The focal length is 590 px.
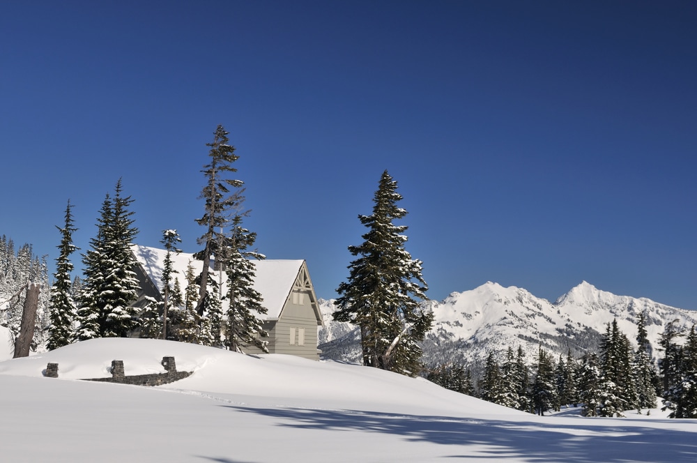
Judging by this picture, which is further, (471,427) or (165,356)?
(165,356)

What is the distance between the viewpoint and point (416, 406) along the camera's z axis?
949 inches

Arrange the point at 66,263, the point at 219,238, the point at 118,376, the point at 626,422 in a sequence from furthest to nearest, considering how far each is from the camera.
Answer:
the point at 66,263, the point at 219,238, the point at 118,376, the point at 626,422

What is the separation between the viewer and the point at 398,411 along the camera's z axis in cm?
1925

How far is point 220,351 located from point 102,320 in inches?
658

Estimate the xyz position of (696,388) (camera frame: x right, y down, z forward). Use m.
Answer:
(29.77, 13.44, 50.84)

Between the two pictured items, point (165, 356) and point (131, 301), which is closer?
point (165, 356)

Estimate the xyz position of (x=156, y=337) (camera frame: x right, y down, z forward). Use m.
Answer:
(-12.99, 7.14, 40.22)

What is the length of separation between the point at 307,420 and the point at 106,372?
12882 millimetres

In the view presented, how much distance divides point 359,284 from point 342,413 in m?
28.1

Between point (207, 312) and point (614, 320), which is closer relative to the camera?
point (207, 312)

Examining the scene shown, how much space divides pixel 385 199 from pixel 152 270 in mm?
18597

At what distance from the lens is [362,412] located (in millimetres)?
15945

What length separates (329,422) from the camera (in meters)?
11.7

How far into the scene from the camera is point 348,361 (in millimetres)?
47969

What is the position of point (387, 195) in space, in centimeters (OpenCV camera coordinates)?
(286, -265, 4391)

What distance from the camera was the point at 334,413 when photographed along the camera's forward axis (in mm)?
14266

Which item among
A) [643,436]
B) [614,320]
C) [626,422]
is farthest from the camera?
[614,320]

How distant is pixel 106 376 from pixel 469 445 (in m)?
16.6

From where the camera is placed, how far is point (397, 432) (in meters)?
10.4

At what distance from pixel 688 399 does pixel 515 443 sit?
50.5 m

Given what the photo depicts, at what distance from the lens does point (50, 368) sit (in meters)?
20.7

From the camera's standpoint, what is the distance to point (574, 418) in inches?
868
